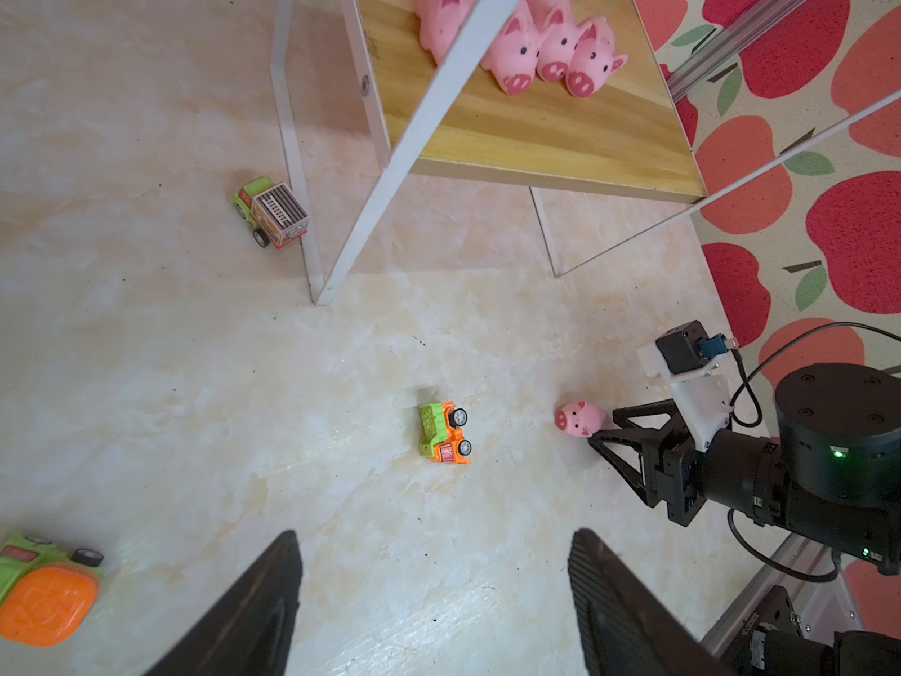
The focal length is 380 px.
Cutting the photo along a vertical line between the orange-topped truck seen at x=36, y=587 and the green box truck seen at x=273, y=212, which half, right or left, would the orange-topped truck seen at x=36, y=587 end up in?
left
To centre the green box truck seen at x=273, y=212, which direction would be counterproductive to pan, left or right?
right
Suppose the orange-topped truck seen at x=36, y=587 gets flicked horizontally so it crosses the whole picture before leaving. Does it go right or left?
right
